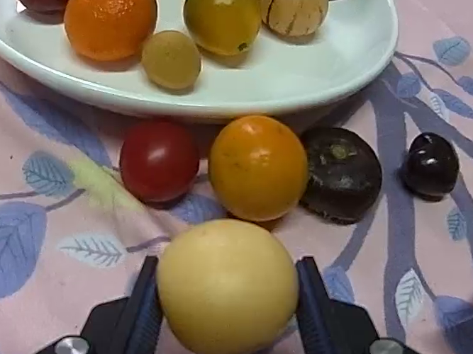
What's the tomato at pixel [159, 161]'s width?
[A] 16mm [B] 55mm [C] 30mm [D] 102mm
C

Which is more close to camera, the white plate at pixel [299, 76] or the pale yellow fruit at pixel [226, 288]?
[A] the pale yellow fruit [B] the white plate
A

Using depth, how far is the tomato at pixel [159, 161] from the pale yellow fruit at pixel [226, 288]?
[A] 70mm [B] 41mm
A

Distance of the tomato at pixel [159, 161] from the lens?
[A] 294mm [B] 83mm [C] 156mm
C

